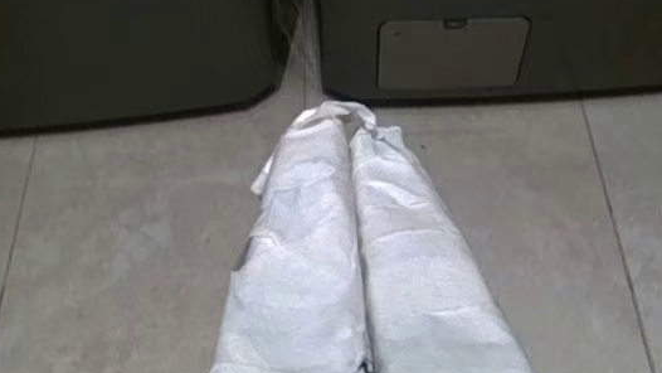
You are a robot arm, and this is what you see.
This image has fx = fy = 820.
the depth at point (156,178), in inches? Estimated at 40 inches.
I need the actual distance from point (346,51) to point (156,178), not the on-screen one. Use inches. roughly 11 inches
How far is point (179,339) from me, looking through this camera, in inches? The depth is 35 inches.
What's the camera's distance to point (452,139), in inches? About 40 inches from the camera.
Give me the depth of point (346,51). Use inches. 38 inches.
